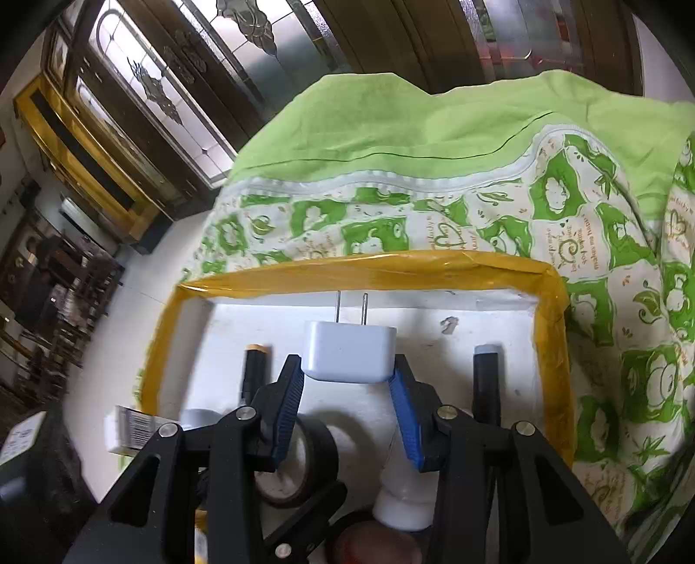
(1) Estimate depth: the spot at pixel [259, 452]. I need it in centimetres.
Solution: 6.4
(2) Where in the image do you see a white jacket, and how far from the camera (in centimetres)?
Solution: Not in frame.
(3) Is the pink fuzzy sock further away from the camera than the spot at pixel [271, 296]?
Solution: No pink fuzzy sock in view.
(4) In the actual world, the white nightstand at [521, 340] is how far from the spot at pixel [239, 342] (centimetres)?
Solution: Can't see any white nightstand.
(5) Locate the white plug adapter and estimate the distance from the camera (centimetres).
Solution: [349, 350], 10.5 centimeters
